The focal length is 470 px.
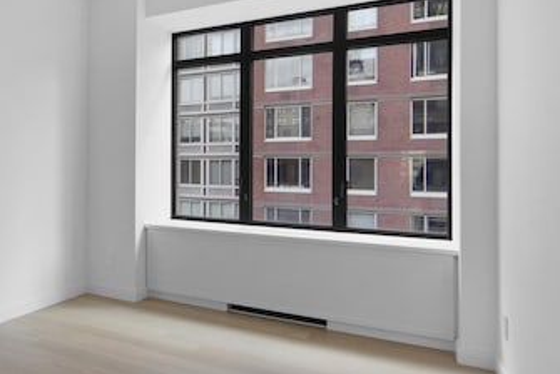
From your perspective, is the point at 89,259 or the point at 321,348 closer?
the point at 321,348

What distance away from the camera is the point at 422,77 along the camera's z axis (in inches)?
138

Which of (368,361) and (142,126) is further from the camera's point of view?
(142,126)

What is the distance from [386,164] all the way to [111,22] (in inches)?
93.4

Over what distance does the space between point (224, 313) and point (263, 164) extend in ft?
3.99

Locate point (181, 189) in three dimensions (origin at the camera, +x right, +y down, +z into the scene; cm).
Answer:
(-89, 2, 409)

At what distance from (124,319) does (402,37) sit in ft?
9.05

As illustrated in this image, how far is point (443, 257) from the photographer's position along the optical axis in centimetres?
302

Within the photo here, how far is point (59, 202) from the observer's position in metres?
3.37

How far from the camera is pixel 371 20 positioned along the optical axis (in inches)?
141

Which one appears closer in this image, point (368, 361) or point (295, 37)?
point (368, 361)

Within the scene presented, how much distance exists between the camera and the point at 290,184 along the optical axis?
3.78 m

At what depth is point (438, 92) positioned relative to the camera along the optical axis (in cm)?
346

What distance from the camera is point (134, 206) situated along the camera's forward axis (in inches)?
138

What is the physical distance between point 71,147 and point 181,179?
40.0 inches

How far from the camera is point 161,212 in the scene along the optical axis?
3.89 m

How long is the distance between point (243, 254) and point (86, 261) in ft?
4.45

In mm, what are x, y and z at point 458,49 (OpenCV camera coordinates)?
(972, -785, 2903)

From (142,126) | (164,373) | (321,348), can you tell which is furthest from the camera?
(142,126)

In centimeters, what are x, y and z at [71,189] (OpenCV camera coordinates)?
(-166, 2, 349)

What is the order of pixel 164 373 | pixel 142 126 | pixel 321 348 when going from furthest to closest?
pixel 142 126 → pixel 321 348 → pixel 164 373

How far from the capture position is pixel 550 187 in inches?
68.8

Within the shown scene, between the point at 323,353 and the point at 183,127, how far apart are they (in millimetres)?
2232
